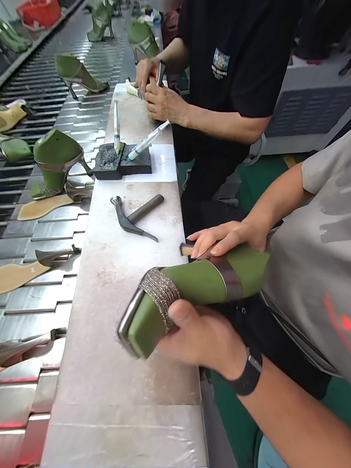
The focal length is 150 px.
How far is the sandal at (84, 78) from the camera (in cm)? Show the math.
Opposite edges: (55, 54), (102, 92)
Actual size ≈ 29.8 cm
Size in pixels = √((102 − 55)² + (92 − 54)²) = 60 px
Depth = focal length × actual size / size in pixels = 150 × 29.8 / 60 = 74.5 cm
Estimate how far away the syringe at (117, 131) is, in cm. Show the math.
Opposite edges: (115, 100), (117, 155)
Actual size ≈ 16.0 cm
Size in pixels = √((117 − 115)² + (155 − 100)²) = 55 px
Depth = focal length × actual size / size in pixels = 150 × 16.0 / 55 = 43.6 cm
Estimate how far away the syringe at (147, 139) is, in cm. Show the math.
Opposite edges: (127, 159), (169, 122)
Actual size ≈ 14.6 cm
Size in pixels = √((169 − 127)² + (159 − 122)²) = 56 px
Depth = focal length × actual size / size in pixels = 150 × 14.6 / 56 = 39.1 cm
